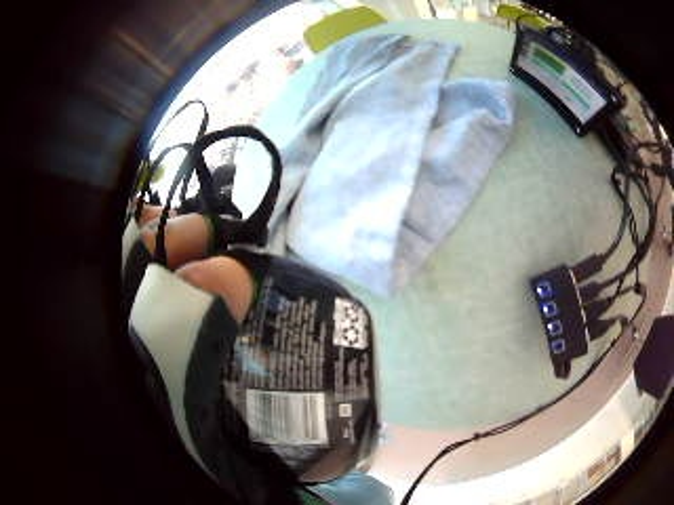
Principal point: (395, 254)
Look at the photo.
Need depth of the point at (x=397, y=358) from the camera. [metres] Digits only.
0.187
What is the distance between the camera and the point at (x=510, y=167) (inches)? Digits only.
5.2
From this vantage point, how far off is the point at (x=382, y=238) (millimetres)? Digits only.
128
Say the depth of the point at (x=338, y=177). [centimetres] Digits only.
14.5
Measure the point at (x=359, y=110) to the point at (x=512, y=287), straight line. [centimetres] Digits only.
25.0
